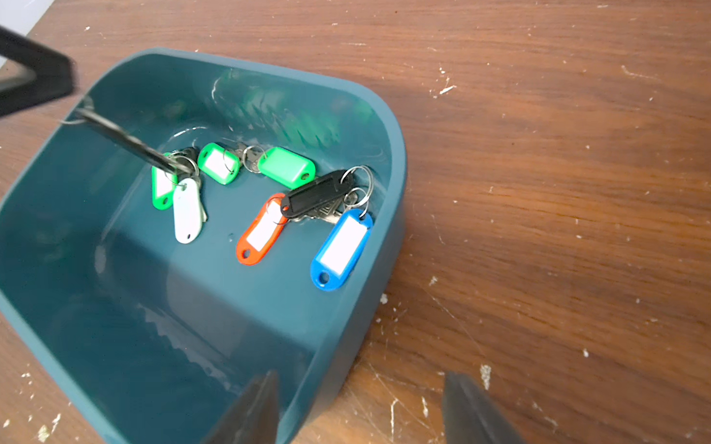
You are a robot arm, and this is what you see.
Range to the spot at pixel (653, 333)? Report lengths in cm.
14.3 centimeters

Give an estimate of the distance between the spot at pixel (653, 333) and the spot at pixel (256, 71). Report lengths in cm.
21.7 centimeters

From the viewpoint of this shot, is the spot at pixel (211, 251) under 29 centimeters away? Answer yes or no.
yes

Could you estimate how far the spot at pixel (256, 71) is from the camera? Report lengths in cm.
17.3 centimeters

depth from camera for the spot at pixel (232, 194)
Report lengths in cm.
23.8 centimeters

